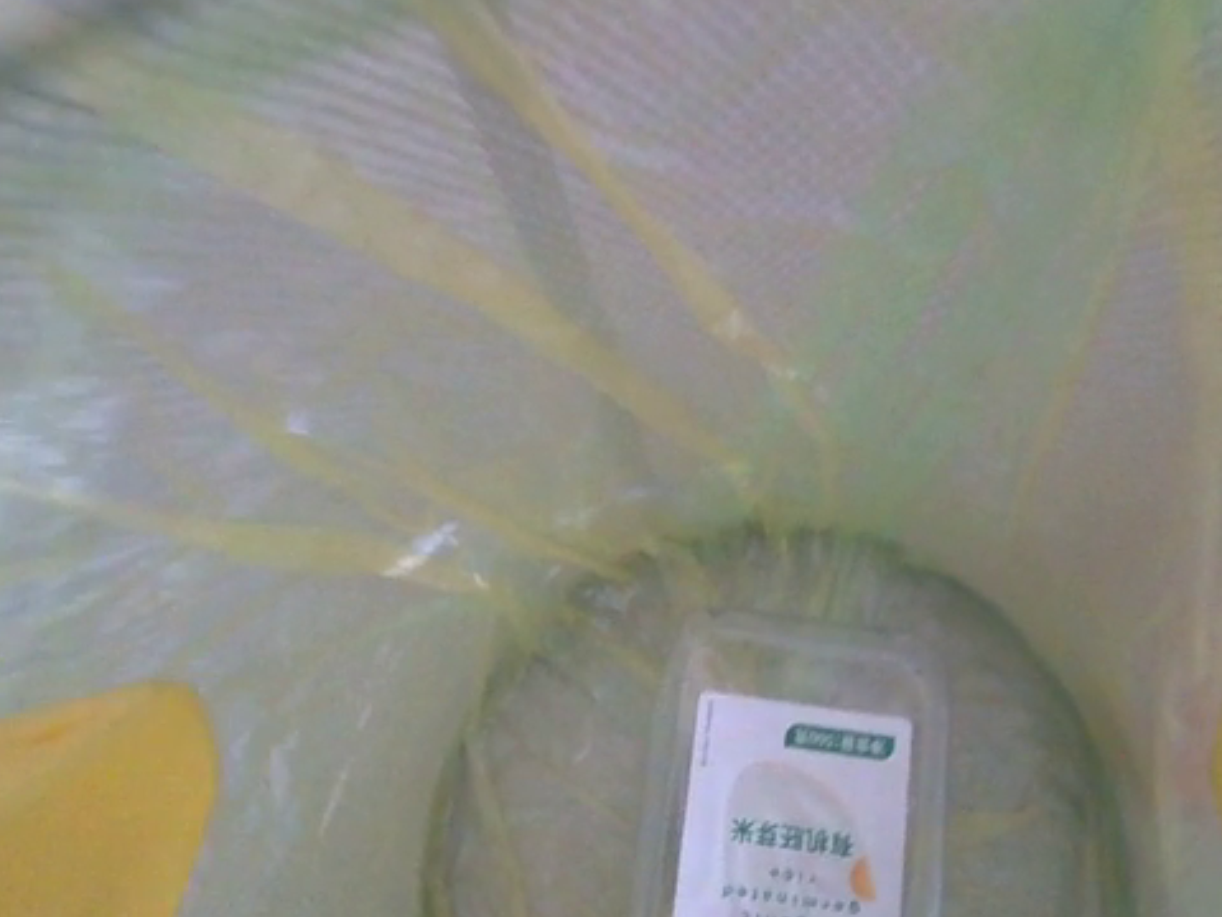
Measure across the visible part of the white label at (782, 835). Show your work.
True size: about 6.0 cm
Endpoints: (686, 826), (903, 848)
Size in pixels = sqrt((903 - 686)^2 + (848 - 826)^2) = 218 px
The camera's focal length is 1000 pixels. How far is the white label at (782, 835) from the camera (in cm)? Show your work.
Depth = focal length * true size / size in pixels = 1000 * 6.0 / 218 = 27.5 cm
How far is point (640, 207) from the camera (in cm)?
16.3
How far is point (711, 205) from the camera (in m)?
0.166
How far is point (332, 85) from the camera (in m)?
0.122
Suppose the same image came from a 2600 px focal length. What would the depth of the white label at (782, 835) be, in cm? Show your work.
Depth = focal length * true size / size in pixels = 2600 * 6.0 / 218 = 71.6 cm
